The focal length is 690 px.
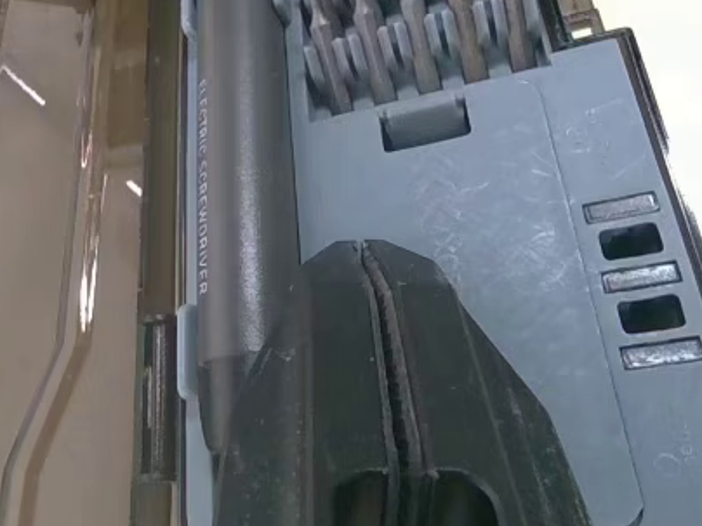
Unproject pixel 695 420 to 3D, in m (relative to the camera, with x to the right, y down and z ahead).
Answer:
(0.042, 0.019, 0.089)

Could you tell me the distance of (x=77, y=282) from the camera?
0.138 metres

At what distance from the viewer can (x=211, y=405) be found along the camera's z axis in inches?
3.83

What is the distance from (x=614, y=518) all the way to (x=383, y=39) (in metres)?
0.080

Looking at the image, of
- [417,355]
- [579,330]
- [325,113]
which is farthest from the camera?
[325,113]

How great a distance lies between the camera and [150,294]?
4.74 inches

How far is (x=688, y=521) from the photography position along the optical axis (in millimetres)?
86

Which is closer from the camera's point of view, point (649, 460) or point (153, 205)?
point (649, 460)

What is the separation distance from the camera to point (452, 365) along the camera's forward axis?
7.0cm

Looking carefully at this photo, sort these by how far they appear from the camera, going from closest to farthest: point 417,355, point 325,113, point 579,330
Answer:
1. point 417,355
2. point 579,330
3. point 325,113

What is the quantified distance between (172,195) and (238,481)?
0.251 feet

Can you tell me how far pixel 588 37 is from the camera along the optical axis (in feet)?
0.365

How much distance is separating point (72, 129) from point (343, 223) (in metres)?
0.081

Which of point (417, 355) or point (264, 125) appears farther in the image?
point (264, 125)

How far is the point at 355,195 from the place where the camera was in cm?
11.1

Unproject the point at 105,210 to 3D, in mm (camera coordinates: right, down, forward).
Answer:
(-52, -11, 141)

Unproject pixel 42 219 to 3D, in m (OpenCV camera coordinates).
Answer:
(-0.068, -0.010, 0.147)

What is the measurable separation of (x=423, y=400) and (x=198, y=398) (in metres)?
0.047

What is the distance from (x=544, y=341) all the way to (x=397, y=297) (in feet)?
0.081

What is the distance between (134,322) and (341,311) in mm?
65

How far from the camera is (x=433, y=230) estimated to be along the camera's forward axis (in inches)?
4.20

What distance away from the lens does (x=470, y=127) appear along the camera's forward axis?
11.1cm

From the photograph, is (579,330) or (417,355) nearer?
(417,355)
